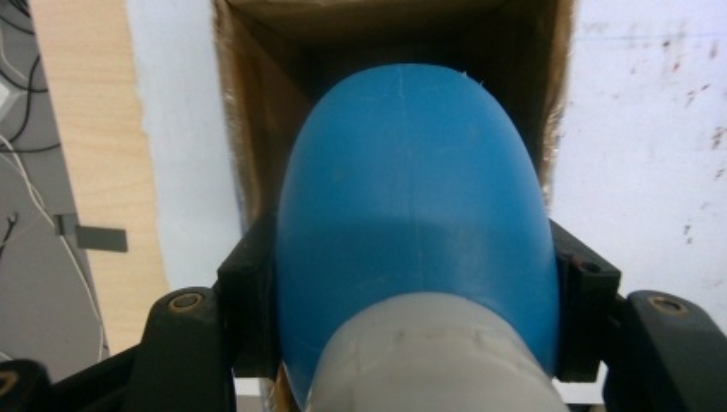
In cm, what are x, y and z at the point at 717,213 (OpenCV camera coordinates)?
(26.5, 0.5, 27.7)

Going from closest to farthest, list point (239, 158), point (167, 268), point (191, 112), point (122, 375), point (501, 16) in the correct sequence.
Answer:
point (122, 375) < point (239, 158) < point (501, 16) < point (191, 112) < point (167, 268)

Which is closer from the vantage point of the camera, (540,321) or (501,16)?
(540,321)

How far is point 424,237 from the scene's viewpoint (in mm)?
69

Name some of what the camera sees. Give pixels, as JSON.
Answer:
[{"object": "pale grey collar", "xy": [429, 352]}]

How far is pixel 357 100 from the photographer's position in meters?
0.083

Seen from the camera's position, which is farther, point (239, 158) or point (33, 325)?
point (33, 325)

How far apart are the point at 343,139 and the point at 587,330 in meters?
0.064

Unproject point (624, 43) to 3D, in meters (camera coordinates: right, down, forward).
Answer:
(0.177, -0.111, 0.251)

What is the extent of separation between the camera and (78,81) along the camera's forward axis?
0.290 m

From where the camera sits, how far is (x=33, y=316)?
1.201 m

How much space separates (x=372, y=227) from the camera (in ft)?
0.232

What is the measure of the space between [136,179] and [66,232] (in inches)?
4.50

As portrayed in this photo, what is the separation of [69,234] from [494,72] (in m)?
0.398

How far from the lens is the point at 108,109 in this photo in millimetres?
294

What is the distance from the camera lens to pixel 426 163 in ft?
0.242

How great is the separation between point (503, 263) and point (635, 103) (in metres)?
0.265

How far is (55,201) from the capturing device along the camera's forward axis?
1.097 metres
